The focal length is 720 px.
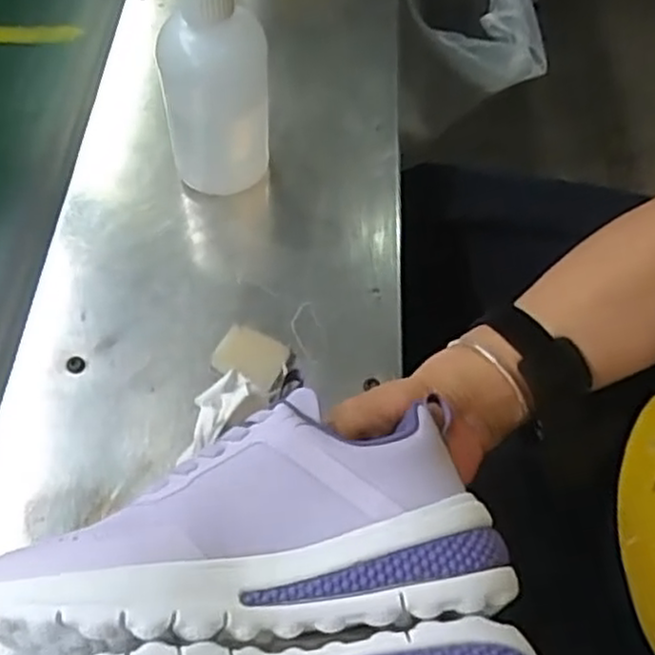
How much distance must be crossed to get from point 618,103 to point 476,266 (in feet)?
5.42

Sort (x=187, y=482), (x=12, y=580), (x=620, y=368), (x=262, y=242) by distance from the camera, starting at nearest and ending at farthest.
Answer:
(x=12, y=580), (x=187, y=482), (x=620, y=368), (x=262, y=242)

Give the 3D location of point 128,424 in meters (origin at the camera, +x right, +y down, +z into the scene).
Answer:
(-0.131, 0.062, 0.466)

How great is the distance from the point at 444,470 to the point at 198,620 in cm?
13.1

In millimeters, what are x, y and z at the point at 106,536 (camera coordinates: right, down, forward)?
(-93, 85, 299)

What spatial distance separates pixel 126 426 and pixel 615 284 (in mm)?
310

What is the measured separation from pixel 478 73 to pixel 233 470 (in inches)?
25.09

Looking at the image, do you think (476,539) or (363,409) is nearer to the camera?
(476,539)

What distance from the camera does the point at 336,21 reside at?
0.72m

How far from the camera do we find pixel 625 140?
2.09m

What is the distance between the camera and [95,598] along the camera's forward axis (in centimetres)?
28.0

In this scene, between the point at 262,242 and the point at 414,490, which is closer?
the point at 414,490

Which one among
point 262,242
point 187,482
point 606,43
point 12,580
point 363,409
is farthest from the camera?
point 606,43

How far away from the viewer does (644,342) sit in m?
0.44

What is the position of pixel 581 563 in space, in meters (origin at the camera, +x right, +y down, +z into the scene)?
(0.144, 0.134, 0.454)

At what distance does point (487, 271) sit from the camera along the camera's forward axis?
61.8cm

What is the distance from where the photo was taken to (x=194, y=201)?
552mm

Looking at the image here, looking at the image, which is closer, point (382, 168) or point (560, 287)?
point (560, 287)

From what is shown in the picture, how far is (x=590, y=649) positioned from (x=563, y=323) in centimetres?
18.1

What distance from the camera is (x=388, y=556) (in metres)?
0.31

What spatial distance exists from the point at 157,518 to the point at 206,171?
29.6 cm

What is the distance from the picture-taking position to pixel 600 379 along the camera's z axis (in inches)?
17.50

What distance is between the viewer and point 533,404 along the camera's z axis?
428 millimetres
